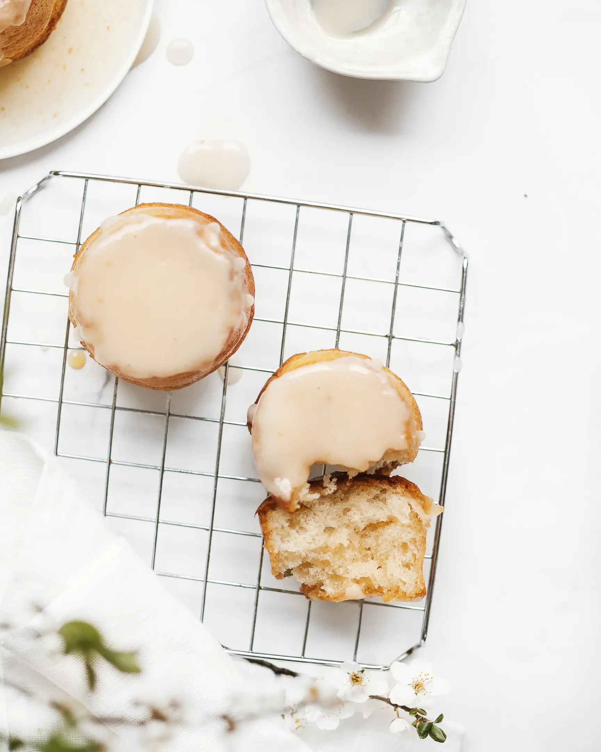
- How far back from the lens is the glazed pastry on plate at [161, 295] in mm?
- 348 mm
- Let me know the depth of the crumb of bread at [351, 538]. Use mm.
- 364 mm
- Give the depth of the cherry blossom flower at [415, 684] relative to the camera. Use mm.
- 377 mm
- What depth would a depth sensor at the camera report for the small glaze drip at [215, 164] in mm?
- 388 mm
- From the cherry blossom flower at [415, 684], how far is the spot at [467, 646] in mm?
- 31 mm
